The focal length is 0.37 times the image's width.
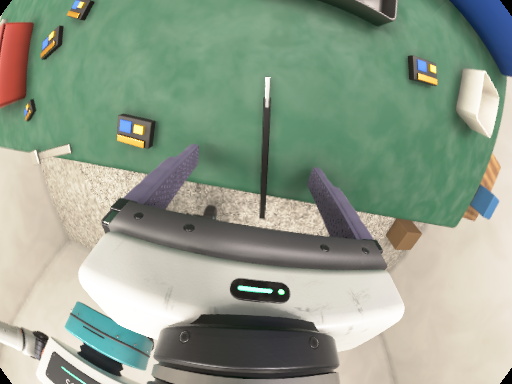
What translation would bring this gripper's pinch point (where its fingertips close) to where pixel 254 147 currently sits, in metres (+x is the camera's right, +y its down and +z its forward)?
(-0.001, -0.021, 0.007)

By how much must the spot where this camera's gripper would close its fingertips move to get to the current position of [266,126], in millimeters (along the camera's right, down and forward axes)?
(12, -41, -10)

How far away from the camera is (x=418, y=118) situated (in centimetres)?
17.9

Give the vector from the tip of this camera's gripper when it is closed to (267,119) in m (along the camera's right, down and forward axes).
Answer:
(0.013, -0.048, -0.014)

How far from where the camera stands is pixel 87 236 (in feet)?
4.55

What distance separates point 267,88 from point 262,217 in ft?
0.54

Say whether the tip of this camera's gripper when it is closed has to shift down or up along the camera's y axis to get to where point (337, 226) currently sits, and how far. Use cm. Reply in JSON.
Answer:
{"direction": "down", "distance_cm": 5.6}

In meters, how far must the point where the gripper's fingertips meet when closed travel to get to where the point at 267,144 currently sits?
0.03

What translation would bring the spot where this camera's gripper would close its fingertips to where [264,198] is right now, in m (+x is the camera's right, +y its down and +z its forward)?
(0.012, 0.039, 0.036)

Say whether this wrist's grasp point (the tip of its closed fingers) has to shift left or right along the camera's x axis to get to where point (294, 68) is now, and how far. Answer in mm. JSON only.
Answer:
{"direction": "right", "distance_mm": 42}

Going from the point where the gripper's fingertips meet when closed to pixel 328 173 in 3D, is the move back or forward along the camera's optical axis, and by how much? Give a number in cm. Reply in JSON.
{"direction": "forward", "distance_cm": 2.2}

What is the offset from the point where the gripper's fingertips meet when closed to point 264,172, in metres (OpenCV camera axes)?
(0.011, 0.007, 0.018)

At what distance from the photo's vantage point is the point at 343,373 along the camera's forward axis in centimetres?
95.5

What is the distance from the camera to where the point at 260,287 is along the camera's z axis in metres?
0.05

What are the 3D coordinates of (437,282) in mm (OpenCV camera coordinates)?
(1524, 760, 901)

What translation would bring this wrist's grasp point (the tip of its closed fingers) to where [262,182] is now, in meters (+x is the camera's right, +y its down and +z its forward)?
(0.009, 0.019, 0.024)

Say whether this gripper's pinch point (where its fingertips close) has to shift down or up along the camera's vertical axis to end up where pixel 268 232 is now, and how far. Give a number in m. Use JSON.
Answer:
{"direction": "down", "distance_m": 0.048}

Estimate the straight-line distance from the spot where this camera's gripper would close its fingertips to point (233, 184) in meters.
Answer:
0.05
